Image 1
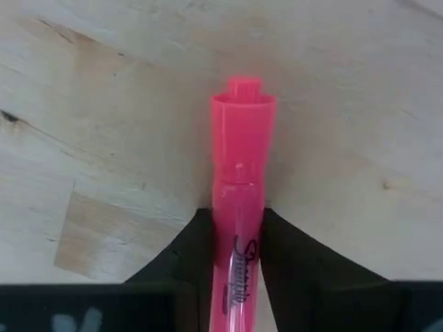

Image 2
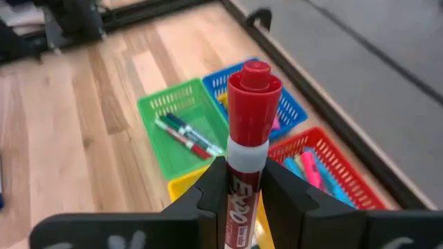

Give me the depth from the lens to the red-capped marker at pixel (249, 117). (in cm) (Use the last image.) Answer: roughly 7.5 cm
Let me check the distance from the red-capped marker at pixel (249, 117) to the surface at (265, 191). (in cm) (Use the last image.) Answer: roughly 3.4 cm
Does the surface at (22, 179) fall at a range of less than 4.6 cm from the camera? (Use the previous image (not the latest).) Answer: no
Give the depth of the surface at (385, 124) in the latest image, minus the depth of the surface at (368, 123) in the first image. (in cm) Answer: 130.0 cm
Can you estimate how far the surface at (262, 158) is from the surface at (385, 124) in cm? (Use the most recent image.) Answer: roughly 164.7 cm
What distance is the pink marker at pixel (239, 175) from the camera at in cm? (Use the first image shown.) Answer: roughly 8.4 cm
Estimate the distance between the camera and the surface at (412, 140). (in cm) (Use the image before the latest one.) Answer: roughly 9.6 cm
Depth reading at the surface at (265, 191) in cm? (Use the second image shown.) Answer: roughly 9.1 cm
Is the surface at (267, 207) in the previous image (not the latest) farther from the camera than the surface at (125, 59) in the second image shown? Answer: no
